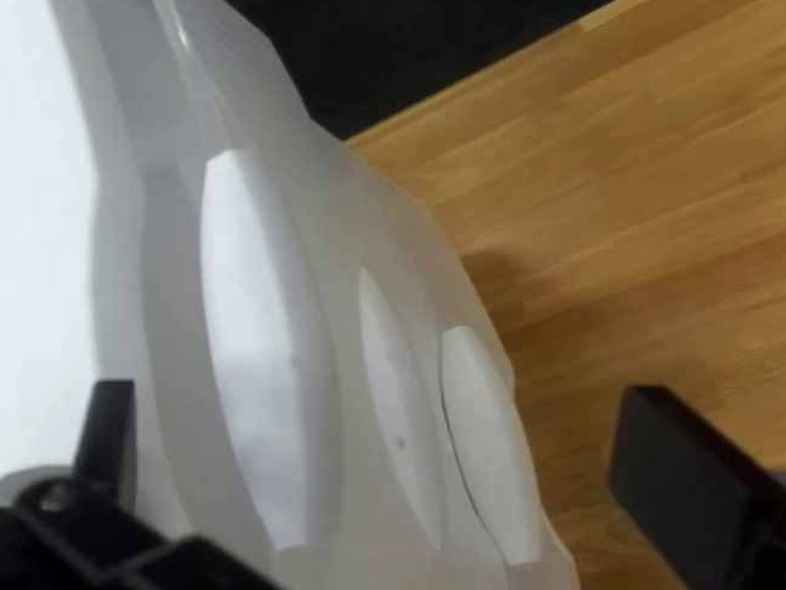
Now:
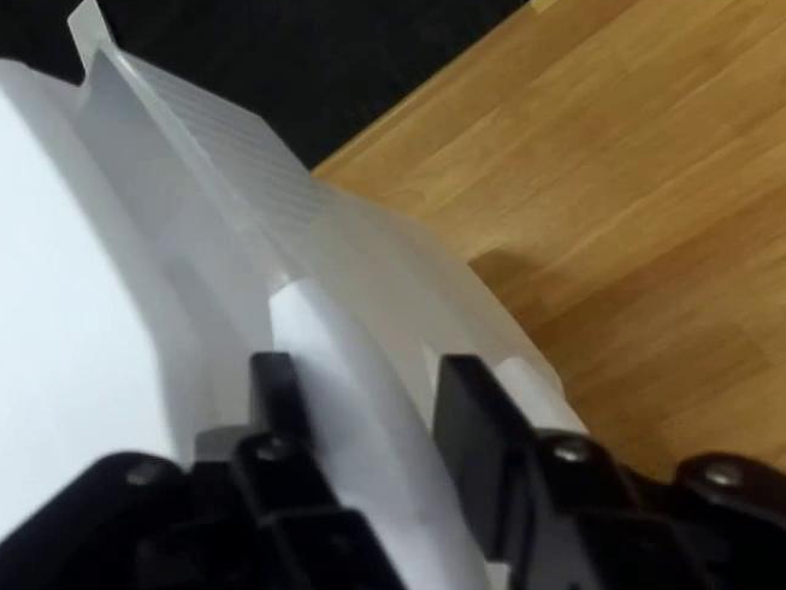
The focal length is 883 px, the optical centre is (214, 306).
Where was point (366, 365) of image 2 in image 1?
[282, 228]
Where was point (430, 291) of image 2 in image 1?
[397, 241]
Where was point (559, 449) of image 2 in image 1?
on the gripper
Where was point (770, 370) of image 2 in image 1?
[721, 410]
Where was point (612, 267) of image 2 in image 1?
[595, 286]
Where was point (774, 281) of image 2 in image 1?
[745, 326]
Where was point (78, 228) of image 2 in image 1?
[63, 68]
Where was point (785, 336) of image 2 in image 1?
[743, 380]
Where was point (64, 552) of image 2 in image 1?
on the gripper
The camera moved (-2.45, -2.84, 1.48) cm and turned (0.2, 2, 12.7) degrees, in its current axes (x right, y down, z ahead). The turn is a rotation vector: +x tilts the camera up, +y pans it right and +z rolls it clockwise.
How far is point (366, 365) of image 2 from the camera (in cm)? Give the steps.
Match in image 1: (282, 228)
Lens distortion: small
Corrected for the turn = (282, 228) rotated by (-0.2, -2, -12.7) degrees = (233, 222)
Disparity in y = 222 - 365 = -143 px
Pixels from centre = 222 - 306 = -84 px
Depth = (focal length × move down - pixels from centre × move ahead) / disparity = (883 × (-2.84) - (-84) × 1.48) / (-143) = (-2507.72 - (-124.32)) / (-143) = -2383.4 / (-143) = 16.7 cm
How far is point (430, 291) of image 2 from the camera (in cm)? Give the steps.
Match in image 1: (397, 241)
Lens distortion: small
Corrected for the turn = (397, 241) rotated by (-0.2, -2, -12.7) degrees = (347, 209)
Disparity in x = 347 - 430 = -83 px
Pixels from centre = 347 - 214 = 133 px
Depth = (focal length × move right - pixels from centre × move ahead) / disparity = (883 × (-2.45) - 133 × 1.48) / (-83) = (-2163.35 - 196.84) / (-83) = -2360.19 / (-83) = 28.4 cm
